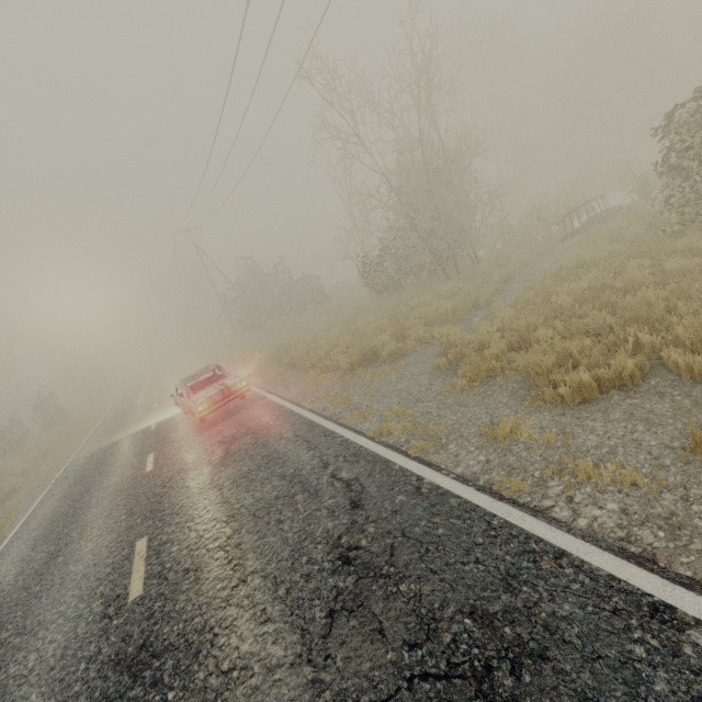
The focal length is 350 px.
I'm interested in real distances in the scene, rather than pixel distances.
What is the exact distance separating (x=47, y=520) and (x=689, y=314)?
545 inches

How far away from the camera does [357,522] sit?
13.4 feet

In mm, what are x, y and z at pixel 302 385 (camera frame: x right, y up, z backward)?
(-1569, -1110, -11281)

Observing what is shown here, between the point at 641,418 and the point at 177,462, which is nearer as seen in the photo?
the point at 641,418

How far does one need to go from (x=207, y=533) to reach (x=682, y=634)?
16.8 ft

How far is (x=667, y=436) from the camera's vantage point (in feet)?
12.1

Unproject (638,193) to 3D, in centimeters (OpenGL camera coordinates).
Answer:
(1238, 677, -1509)

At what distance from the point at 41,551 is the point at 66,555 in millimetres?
1375

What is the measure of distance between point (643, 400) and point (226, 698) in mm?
5280

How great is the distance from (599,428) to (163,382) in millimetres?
29101

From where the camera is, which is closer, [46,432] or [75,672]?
[75,672]

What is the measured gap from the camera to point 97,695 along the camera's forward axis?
329cm

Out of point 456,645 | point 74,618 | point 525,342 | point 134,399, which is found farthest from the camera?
point 134,399

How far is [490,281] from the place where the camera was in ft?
42.5

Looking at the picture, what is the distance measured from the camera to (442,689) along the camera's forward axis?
2293mm

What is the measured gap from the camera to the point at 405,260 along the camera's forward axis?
60.5 feet

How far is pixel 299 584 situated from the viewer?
11.7 feet

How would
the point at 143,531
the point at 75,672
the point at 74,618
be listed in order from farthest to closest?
the point at 143,531, the point at 74,618, the point at 75,672

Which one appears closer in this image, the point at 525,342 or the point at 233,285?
the point at 525,342

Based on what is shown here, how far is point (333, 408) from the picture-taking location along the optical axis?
8.22m

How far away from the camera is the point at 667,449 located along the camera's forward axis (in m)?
3.54
